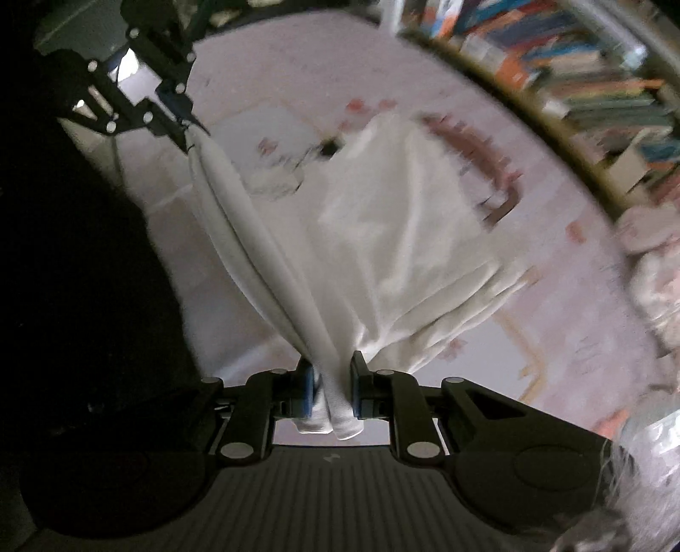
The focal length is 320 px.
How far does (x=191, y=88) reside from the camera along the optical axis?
15.43 inches

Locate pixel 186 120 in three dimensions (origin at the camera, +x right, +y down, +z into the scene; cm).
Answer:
(-9.9, -11.1, 18.2)

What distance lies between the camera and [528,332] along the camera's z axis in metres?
0.279

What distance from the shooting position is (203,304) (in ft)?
0.861

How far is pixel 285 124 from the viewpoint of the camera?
1.187 ft

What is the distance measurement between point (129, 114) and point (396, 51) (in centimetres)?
53.2

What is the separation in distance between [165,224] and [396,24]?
0.646m

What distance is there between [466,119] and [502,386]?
379 mm

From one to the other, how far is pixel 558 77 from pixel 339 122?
43.4 cm

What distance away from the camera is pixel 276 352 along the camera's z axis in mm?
251

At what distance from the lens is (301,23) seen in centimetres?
51.1

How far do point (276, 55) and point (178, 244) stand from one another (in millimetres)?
393

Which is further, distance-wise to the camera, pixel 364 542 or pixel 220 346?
pixel 220 346

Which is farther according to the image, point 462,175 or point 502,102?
point 502,102

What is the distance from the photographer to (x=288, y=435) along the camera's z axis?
22.4 cm

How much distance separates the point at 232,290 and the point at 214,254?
0.138ft

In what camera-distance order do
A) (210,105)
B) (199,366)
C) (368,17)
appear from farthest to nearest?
(368,17) > (210,105) > (199,366)

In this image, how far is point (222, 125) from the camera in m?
0.352

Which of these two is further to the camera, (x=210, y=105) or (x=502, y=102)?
(x=502, y=102)

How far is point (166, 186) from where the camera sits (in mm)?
308

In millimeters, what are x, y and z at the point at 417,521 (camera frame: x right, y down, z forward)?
(13, 35, 36)

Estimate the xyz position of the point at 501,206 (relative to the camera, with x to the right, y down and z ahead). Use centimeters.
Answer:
(20.9, -9.2, 34.0)

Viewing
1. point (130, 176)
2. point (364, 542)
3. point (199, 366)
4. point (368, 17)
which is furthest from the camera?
point (368, 17)
